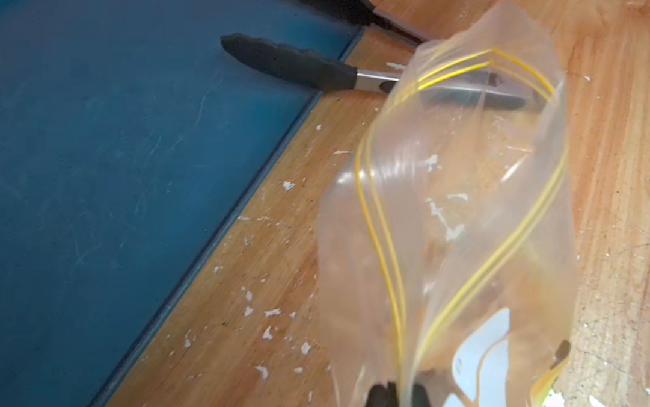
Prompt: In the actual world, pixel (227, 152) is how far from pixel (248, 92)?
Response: 5.1 centimetres

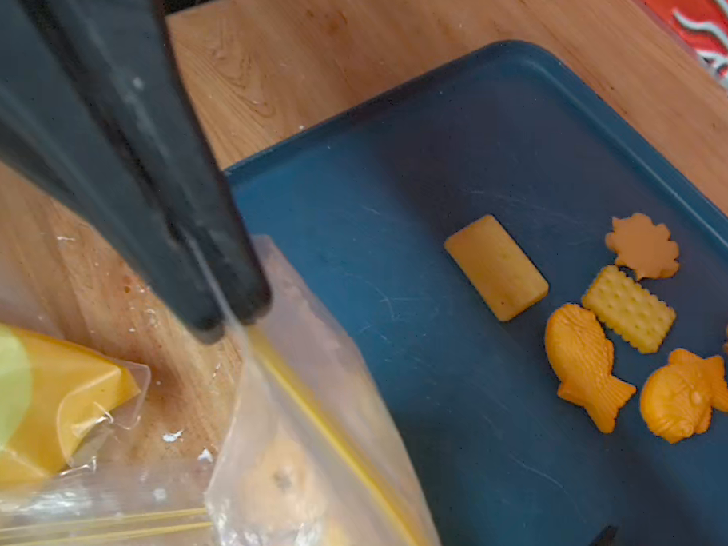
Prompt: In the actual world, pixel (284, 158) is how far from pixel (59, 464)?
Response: 18.6 centimetres

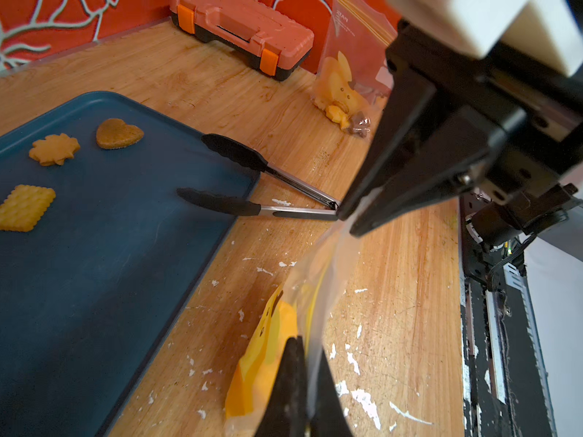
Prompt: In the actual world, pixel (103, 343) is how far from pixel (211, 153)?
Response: 24.4 centimetres

